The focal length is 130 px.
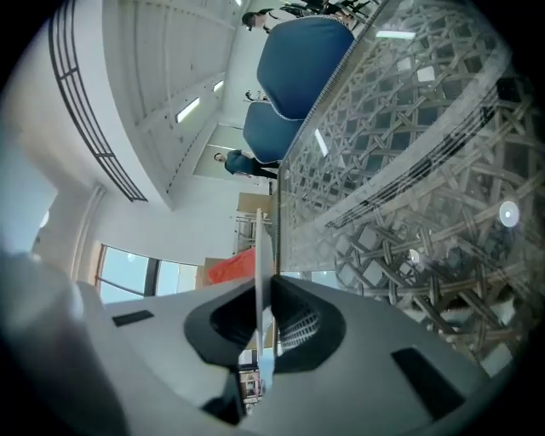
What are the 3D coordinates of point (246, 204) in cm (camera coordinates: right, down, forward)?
(-70.7, -27.7, 346.3)

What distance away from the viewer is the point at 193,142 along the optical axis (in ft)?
12.415

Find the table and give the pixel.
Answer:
(409, 171)

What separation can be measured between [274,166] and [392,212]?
10.695 ft

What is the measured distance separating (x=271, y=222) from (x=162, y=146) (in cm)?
301.1

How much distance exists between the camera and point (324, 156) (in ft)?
0.770

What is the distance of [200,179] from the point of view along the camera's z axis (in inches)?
133.85

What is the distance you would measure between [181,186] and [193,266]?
2202mm

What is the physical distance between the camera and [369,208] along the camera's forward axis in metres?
0.130

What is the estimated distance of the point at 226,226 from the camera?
10.116 feet

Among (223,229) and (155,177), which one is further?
(223,229)

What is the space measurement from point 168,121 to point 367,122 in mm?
3553

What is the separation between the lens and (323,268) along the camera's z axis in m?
0.193

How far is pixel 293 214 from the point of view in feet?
1.095

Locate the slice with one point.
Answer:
(259, 289)

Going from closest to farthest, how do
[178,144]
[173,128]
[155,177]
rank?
1. [155,177]
2. [173,128]
3. [178,144]

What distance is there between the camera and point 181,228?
2722 mm

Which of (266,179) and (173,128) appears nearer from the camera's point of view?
(173,128)

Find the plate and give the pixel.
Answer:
[265,247]

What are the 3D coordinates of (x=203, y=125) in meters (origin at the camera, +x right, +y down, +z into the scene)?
(-2.734, -3.573, 4.176)
